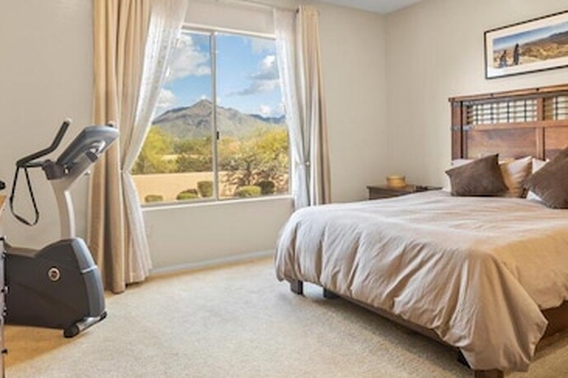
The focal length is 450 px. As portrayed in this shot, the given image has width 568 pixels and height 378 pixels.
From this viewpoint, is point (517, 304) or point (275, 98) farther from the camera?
point (275, 98)

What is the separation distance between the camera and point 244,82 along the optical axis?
195 inches

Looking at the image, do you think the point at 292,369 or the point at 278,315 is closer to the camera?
the point at 292,369

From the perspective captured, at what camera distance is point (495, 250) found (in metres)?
2.16

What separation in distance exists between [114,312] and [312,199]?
2374 mm

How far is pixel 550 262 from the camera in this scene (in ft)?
7.64

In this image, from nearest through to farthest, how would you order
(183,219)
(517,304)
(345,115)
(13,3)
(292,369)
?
(517,304) < (292,369) < (13,3) < (183,219) < (345,115)

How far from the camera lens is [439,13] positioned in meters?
4.89

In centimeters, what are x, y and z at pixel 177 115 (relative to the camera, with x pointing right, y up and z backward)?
(-107, 77, -464)

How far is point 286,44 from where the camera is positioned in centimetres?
490

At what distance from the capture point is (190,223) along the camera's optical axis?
4611 mm

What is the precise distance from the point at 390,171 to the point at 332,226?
2.89m

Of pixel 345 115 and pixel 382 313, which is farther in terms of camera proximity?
pixel 345 115

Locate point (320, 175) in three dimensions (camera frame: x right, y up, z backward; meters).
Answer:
(0.44, 0.16, -5.14)

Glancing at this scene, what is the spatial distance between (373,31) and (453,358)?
4.33m

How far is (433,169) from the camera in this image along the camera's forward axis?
5146 millimetres

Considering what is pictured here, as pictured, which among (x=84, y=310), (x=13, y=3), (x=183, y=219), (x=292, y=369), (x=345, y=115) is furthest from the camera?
(x=345, y=115)

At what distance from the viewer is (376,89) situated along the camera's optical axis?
5.68m

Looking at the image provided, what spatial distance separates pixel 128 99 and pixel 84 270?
166 centimetres

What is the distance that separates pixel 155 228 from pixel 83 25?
6.37 ft

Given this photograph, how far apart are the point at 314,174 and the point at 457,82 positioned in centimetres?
190

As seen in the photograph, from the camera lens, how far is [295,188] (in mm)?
5172

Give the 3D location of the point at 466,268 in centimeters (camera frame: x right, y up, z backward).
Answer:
(91, -39, -217)
